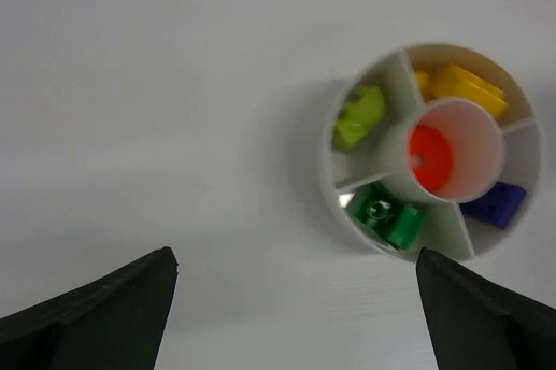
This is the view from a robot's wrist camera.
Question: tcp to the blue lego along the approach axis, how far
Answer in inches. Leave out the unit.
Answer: 4.1

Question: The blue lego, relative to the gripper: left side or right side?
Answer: right

